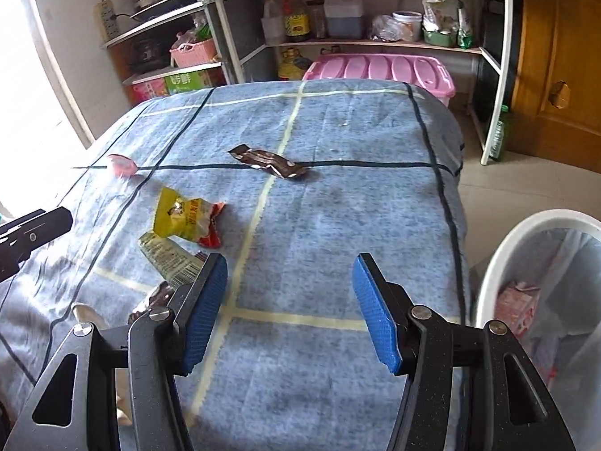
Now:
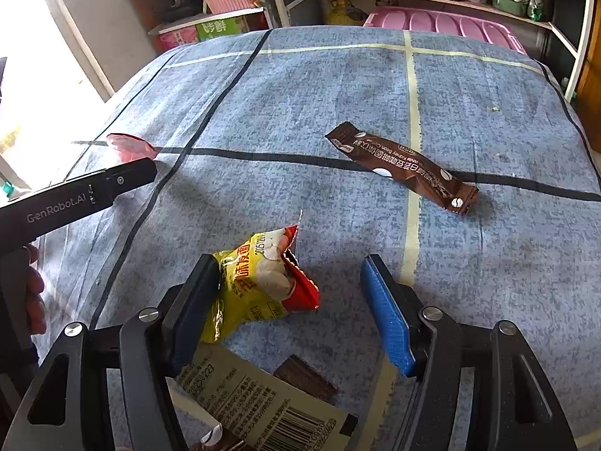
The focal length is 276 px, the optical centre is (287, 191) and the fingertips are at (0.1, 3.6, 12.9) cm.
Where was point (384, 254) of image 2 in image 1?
[249, 201]
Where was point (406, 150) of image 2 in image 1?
[270, 154]
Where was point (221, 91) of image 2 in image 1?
[177, 132]
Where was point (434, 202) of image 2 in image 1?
[281, 177]
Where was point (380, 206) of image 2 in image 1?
[252, 183]
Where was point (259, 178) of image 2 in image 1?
[194, 177]
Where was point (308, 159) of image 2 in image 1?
[220, 165]
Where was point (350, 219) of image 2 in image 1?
[235, 189]
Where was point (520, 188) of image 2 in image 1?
[344, 165]
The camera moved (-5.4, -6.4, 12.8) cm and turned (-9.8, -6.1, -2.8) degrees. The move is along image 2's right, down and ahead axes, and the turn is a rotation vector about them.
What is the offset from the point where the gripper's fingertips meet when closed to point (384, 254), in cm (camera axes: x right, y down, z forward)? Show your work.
In image 1: (249, 201)
Lens distortion: too large to triangulate
Depth by eye: about 12.2 cm
Right of the camera: about 4.6 cm
Down from the camera: about 2.9 cm
From the fingertips = (right, down, depth) - fingertips = (4.6, 2.9, 12.2) - (0.1, 3.6, 12.9) = (4.5, -0.7, -0.7) cm
Between the fingers? maybe
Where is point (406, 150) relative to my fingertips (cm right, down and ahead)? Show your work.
In image 1: (270, 154)
Lens distortion: too large to triangulate
Depth by eye: about 14.7 cm
Right of the camera: about 6.8 cm
Down from the camera: about -2.4 cm
From the fingertips = (right, down, depth) - fingertips = (6.8, -2.4, 14.7) - (0.1, 3.6, 12.9) = (6.7, -6.0, 1.8) cm
Between the fingers? no
